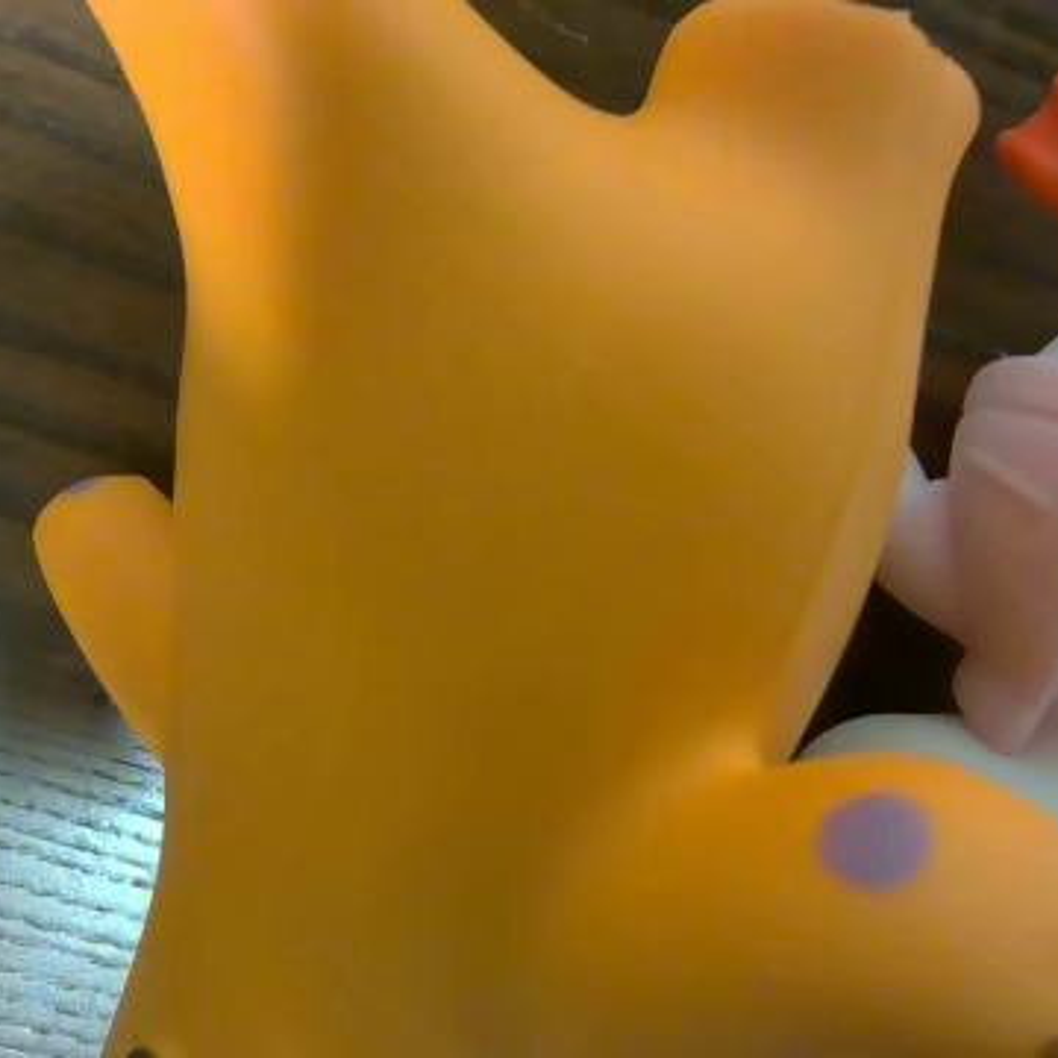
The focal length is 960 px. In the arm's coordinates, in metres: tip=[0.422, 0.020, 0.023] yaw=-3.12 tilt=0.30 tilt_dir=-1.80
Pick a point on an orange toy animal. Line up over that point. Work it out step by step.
Orange toy animal: at (462, 630)
Where the gripper would land: (397, 869)
Error right in the image ≈ 0.004 m
Error up in the image ≈ 0.030 m
Image right, in the arm's axes = (cos(yaw), sin(yaw)) = (cos(-3.12), sin(-3.12)) = (-1.000, -0.022)
Image up, in the arm's axes = (-sin(yaw), cos(yaw)) = (0.022, -1.000)
Move = error right · image right + error up · image up = 0.004 · (-1.000, -0.022) + 0.030 · (0.022, -1.000) = (-0.003, -0.030) m
Goal = tip + move = (0.422, 0.020) + (-0.003, -0.030) = (0.419, -0.010) m
Distance to move = √((-0.003)² + (-0.030)²) = 0.030 m
Lined up before the move (within 0.02 m)? 0.030 ≥ 0.02, so no
